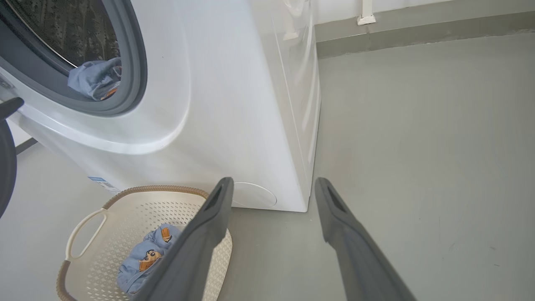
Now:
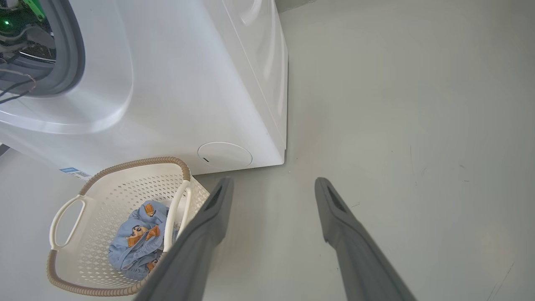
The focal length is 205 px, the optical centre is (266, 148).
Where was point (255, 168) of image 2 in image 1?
[277, 210]
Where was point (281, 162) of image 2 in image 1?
[305, 210]
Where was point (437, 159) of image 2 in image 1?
[469, 235]
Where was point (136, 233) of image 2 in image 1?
[149, 257]
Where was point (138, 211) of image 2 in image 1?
[154, 233]
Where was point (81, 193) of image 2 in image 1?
[105, 207]
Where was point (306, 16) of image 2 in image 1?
[341, 67]
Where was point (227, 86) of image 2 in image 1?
[272, 138]
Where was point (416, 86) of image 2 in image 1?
[449, 154]
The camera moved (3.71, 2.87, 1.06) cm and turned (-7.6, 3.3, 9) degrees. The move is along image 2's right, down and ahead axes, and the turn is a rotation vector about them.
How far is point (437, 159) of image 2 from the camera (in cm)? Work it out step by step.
Same point in image 1: (469, 235)
Lens distortion: too large to triangulate
Estimated depth ≈ 34.7 cm
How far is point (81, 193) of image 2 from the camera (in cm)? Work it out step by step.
Same point in image 1: (105, 207)
Lens distortion: too large to triangulate
Estimated depth ≈ 41.0 cm
